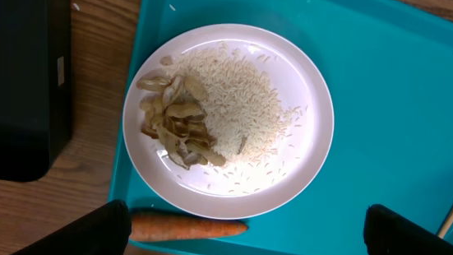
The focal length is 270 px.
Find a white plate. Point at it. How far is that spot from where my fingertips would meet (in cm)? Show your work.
Where the fingertips would meet: pixel (245, 214), depth ≈ 9.5 cm
White plate: pixel (237, 192), depth ≈ 27.9 cm
Forward = object depth - fingertip depth = 27.9 - 9.5 = 18.4 cm
Right of the fingertips ≈ -1.1 cm
Down from the fingertips ≈ 4.2 cm
Distance = √(forward² + right² + down²) = √(18.4² + (-1.1)² + 4.2²) = 18.9 cm
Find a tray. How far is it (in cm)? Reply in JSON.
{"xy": [416, 72], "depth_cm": 25.3}
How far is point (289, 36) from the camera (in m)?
0.233
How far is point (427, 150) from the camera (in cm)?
28.3
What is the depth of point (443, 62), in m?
0.251
